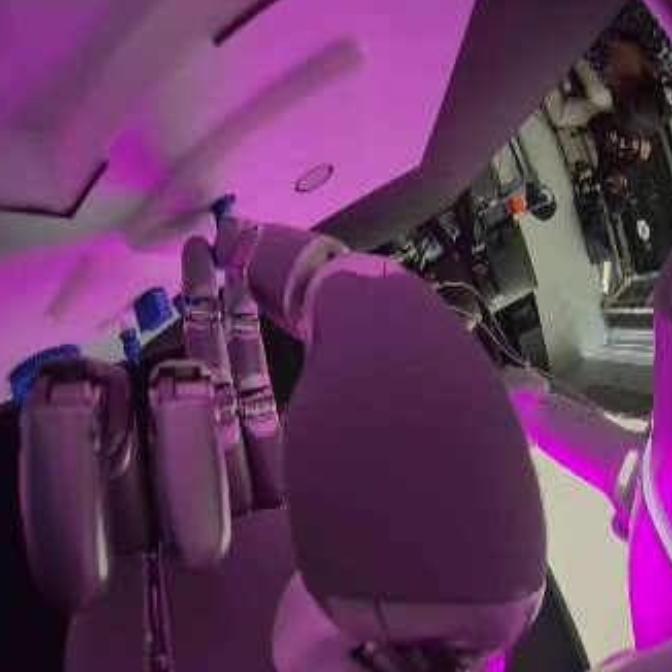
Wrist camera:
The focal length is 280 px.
- Find out if point (x=487, y=75) is farther than 7 cm from the camera
(Y/N)
= Y
- Need depth of point (x=310, y=126) from the camera. Report lengths in cm. Number only.
= 9.9
- what's the real distance point (x=332, y=213) to point (x=56, y=326)
Report lengths in cm. Number only.
= 21.6
- Identify whichever of point (x=56, y=326) and point (x=155, y=186) lies farther from the camera.
= point (x=56, y=326)
- Which of point (x=429, y=135) or point (x=332, y=213) is the shorter distance from the camera?
= point (x=429, y=135)
- In this picture, how far from the camera is point (x=114, y=163), in cm? Number only.
= 5.9
